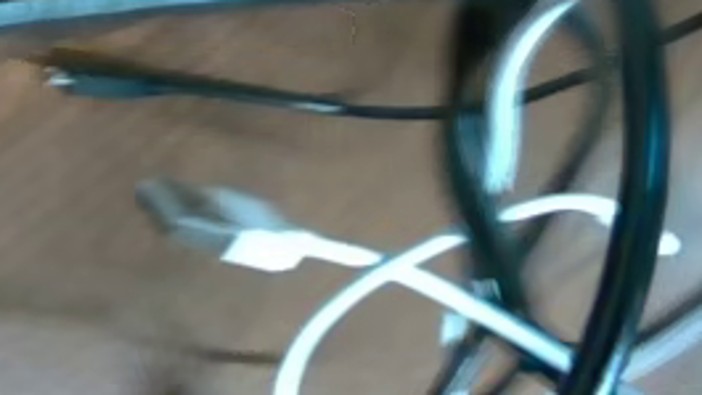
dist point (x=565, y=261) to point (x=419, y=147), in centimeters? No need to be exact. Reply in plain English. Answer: Point (x=565, y=261) and point (x=419, y=147) sit about 9 cm from each other.
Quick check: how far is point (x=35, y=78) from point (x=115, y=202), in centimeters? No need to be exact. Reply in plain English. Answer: The real-world distance between point (x=35, y=78) and point (x=115, y=202) is approximately 4 cm.
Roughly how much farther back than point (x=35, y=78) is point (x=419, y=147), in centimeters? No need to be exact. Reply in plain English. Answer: Behind point (x=35, y=78), at a greater camera distance, sits point (x=419, y=147), by 8 cm.
